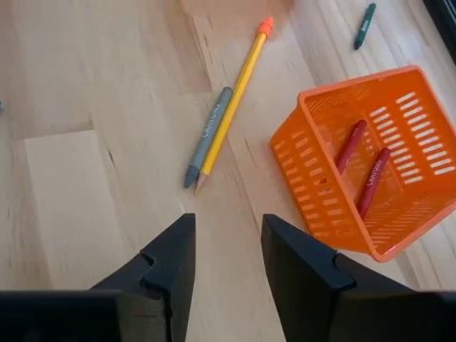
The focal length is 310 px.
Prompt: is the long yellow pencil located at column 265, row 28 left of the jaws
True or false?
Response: False.

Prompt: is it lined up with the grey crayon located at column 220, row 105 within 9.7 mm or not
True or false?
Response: False.

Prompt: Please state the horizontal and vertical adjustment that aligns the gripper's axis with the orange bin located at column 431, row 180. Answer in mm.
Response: Right by 189 mm, then down by 44 mm.

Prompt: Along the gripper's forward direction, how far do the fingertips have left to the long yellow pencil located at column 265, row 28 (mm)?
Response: 204 mm.

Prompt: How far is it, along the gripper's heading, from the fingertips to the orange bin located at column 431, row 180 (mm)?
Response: 154 mm.

